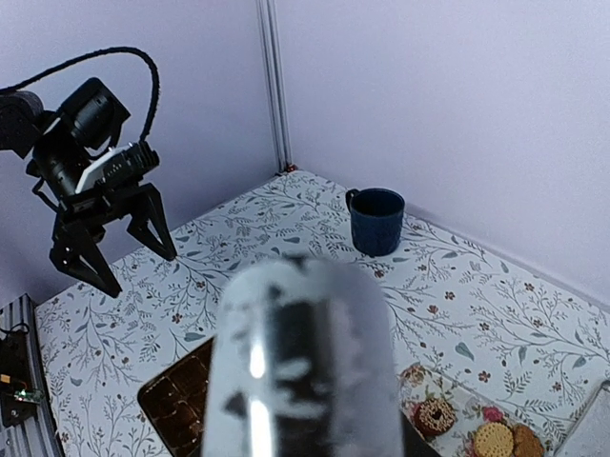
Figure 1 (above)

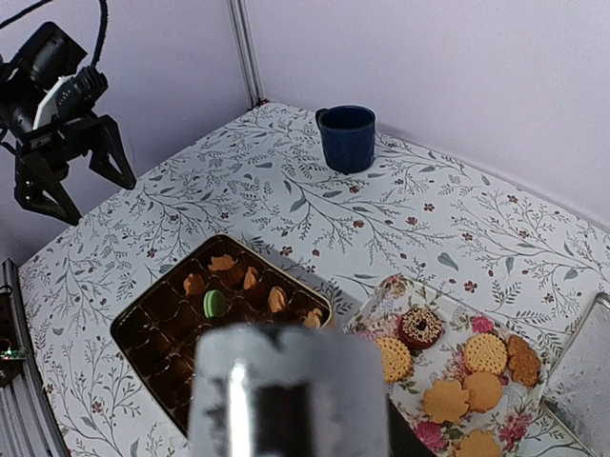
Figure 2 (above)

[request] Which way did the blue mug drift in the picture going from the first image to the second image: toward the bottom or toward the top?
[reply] toward the top
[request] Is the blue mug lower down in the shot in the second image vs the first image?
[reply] no
